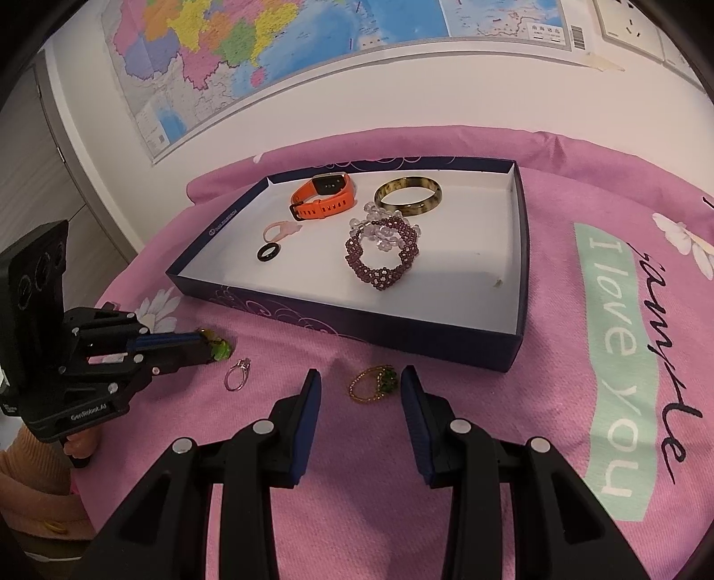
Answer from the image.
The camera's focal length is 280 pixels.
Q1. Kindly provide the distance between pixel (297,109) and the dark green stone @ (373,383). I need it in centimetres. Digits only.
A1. 38.4

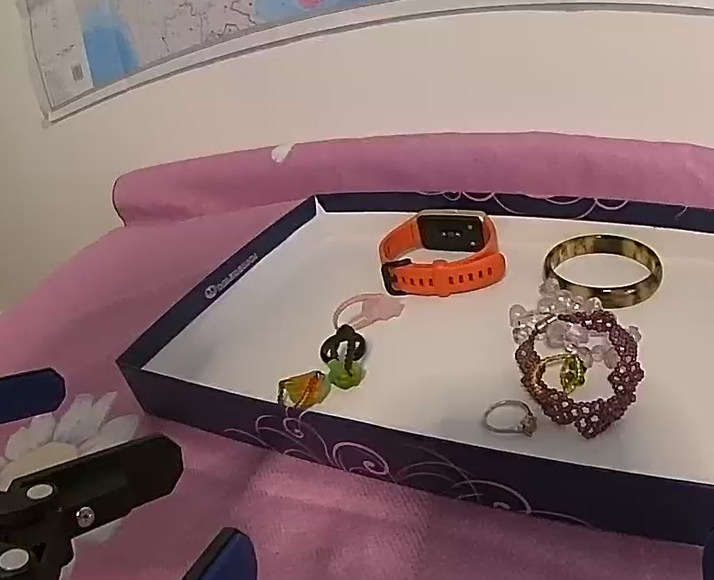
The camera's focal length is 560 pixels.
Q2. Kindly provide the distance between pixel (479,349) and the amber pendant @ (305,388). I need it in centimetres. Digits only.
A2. 7.8

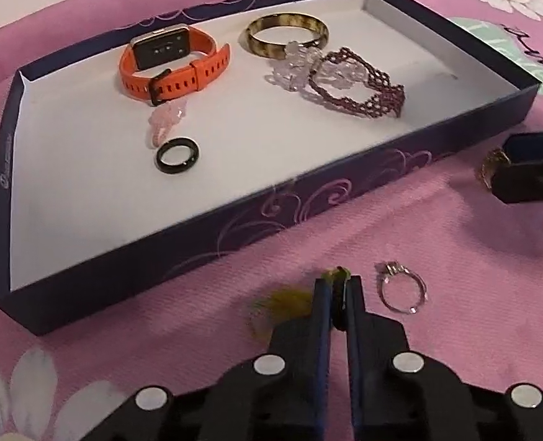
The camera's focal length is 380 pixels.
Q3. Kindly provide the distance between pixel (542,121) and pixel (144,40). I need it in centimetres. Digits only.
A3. 27.1

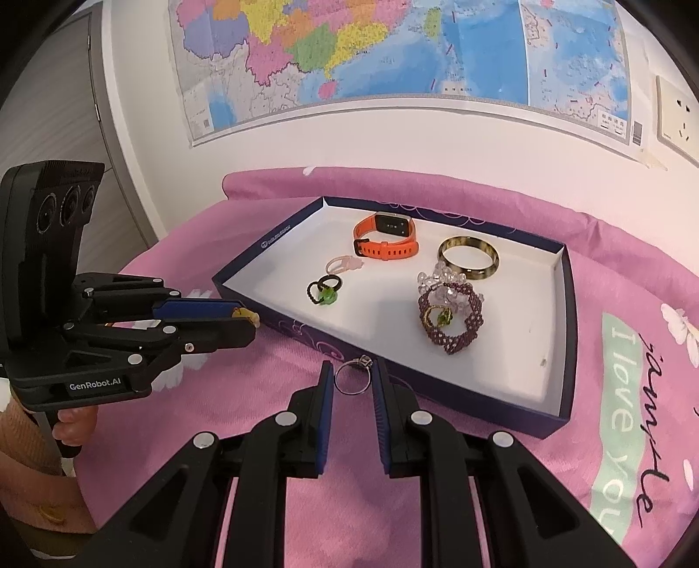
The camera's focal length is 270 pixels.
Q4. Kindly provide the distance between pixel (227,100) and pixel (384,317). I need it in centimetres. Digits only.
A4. 55.8

